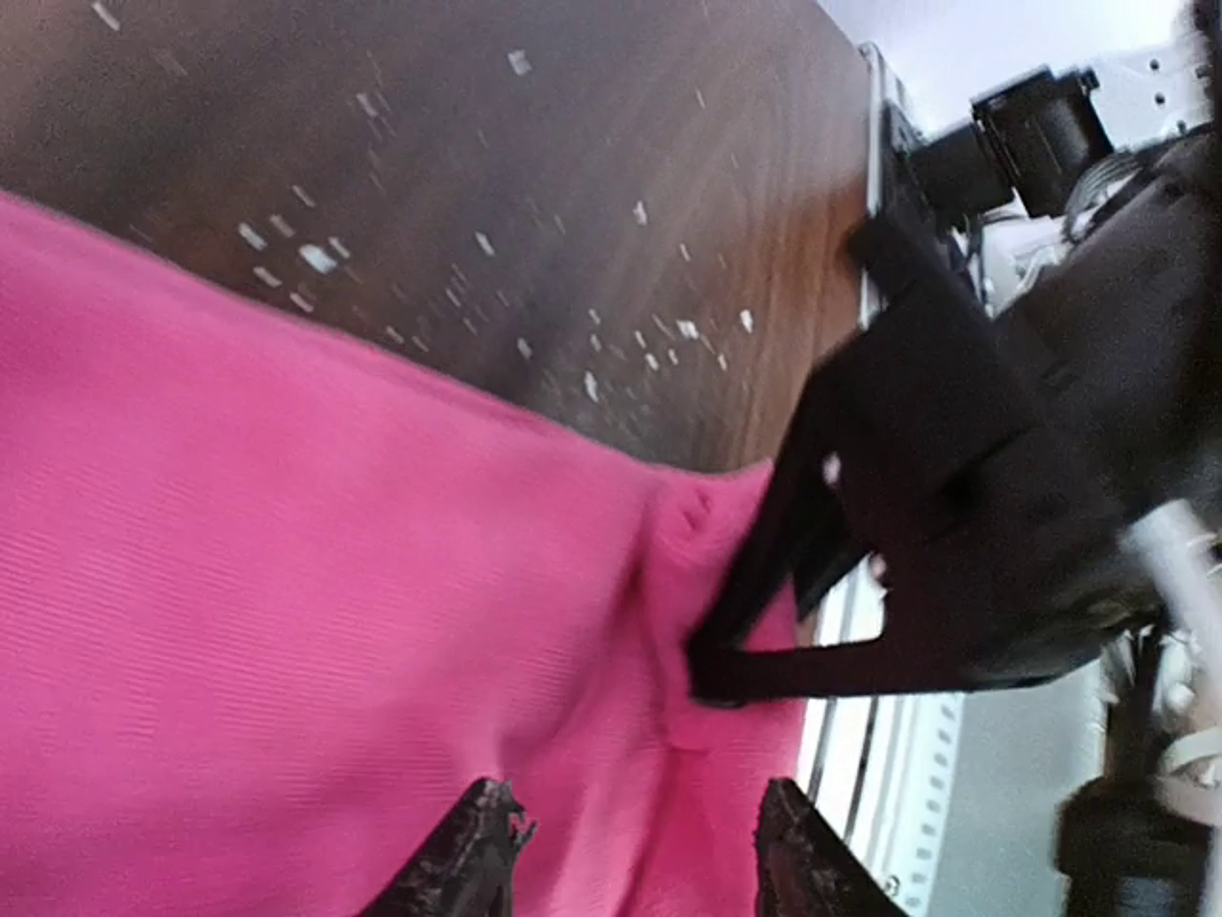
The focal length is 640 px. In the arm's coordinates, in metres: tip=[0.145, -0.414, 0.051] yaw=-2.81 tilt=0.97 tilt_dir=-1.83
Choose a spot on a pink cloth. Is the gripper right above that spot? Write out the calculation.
Pink cloth: at (319, 587)
Where the gripper would land: (507, 778)
Offset right in the image ≈ -0.043 m
Offset up in the image ≈ 0.035 m
Image right, in the arm's axes = (cos(yaw), sin(yaw)) = (cos(-2.81), sin(-2.81)) = (-0.946, -0.326)
Image up, in the arm's axes = (-sin(yaw), cos(yaw)) = (0.326, -0.946)
Move = offset right · image right + offset up · image up = -0.043 · (-0.946, -0.326) + 0.035 · (0.326, -0.946) = (0.052, -0.019) m
Goal = tip + move = (0.145, -0.414) + (0.052, -0.019) = (0.197, -0.433) m
Distance to move = √(0.052² + (-0.019)²) = 0.055 m
Lined up (within 0.02 m)? 0.055 ≥ 0.02, so no
